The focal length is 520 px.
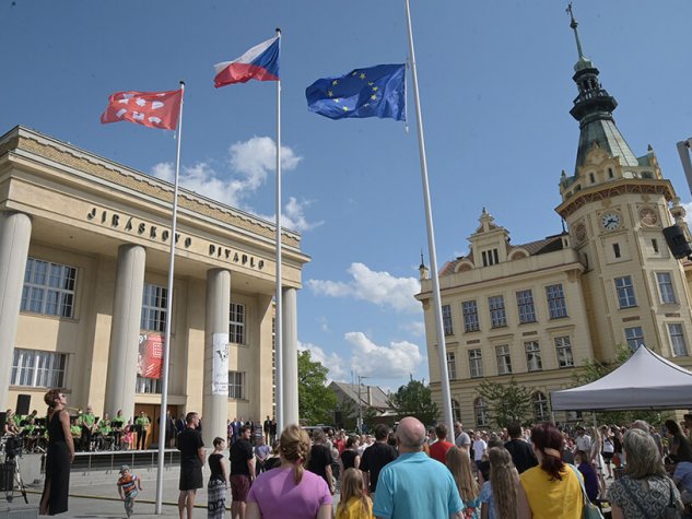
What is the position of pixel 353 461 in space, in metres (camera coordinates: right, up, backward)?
(0.12, -3.24, -8.34)

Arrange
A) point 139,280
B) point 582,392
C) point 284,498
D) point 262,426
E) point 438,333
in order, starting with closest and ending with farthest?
1. point 284,498
2. point 438,333
3. point 582,392
4. point 139,280
5. point 262,426

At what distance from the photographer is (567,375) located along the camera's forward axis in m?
43.1

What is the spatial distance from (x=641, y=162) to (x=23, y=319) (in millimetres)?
48464

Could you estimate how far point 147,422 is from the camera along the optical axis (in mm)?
22870

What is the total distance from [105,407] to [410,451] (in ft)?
73.1

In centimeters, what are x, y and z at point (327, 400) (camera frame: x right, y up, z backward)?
(-245, -1854, -6838)

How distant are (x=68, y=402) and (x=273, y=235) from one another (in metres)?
15.4

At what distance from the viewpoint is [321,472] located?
7892 mm

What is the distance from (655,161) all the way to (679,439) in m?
45.2

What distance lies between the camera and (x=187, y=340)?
1178 inches

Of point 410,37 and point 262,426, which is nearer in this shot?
point 410,37

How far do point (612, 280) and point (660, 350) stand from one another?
21.3ft

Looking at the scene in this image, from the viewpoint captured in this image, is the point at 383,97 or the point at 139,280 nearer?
the point at 383,97

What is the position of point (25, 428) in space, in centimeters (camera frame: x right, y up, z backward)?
(-1147, -607, -1866)

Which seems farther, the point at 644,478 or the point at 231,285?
the point at 231,285

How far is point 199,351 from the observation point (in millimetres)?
30495

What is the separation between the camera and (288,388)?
31.9 meters

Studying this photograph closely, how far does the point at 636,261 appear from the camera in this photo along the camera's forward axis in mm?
41929

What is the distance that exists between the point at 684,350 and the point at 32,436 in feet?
140

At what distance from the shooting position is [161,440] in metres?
12.7

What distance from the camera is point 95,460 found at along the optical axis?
19.2 meters

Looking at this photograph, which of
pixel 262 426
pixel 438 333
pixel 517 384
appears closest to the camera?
pixel 438 333
